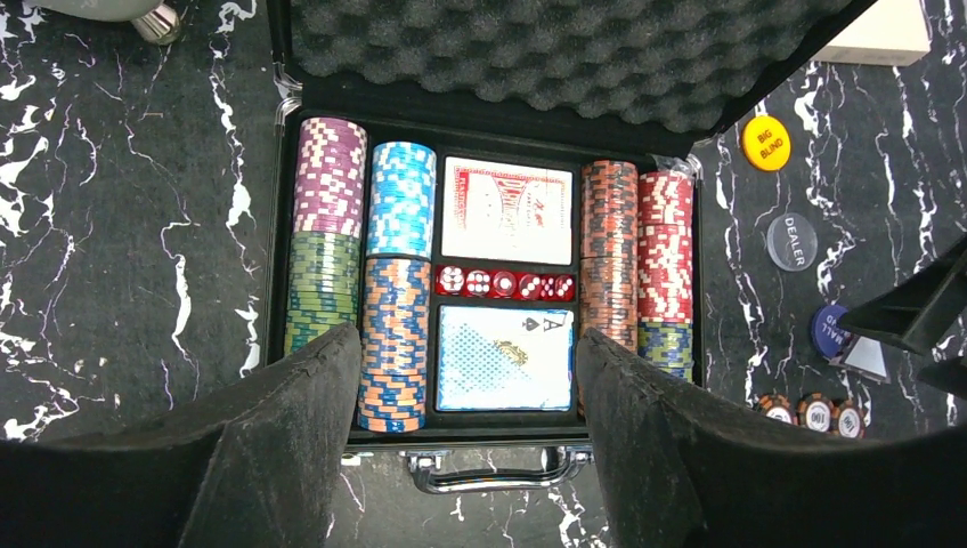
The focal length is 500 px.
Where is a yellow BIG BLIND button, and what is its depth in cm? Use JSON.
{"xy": [766, 147], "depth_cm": 42.3}
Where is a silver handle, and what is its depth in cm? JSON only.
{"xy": [566, 459], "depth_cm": 35.1}
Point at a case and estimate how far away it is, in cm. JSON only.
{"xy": [733, 45], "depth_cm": 28.6}
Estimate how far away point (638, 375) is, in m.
0.101
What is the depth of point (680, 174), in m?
0.342
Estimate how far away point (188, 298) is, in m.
0.296
